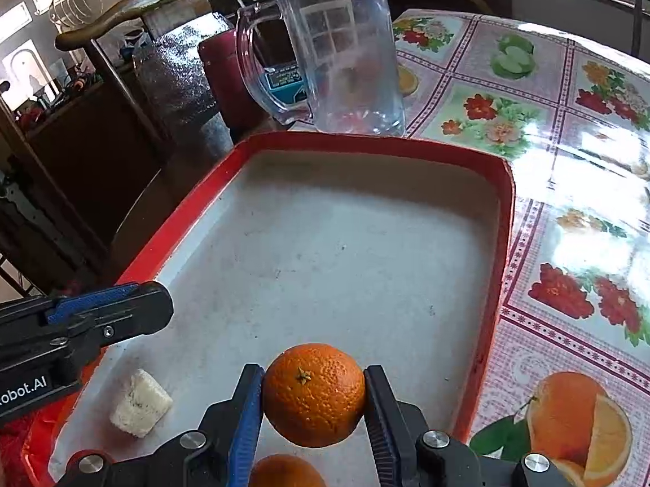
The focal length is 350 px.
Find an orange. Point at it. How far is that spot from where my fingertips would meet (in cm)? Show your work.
Where the fingertips would meet: at (312, 380), depth ≈ 12.9 cm
Orange: at (312, 394), depth ≈ 10.1 cm
Ahead = object depth - fingertip depth = 10.1 - 12.9 = -2.8 cm
Right of the fingertips ≈ 0.0 cm
Down from the fingertips ≈ -0.3 cm
Total distance = √(ahead² + right² + down²) = √((-2.8)² + 0.0² + (-0.3)²) = 2.8 cm
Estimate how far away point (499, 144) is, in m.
0.237
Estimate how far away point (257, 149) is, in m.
0.271
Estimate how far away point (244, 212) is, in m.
0.250
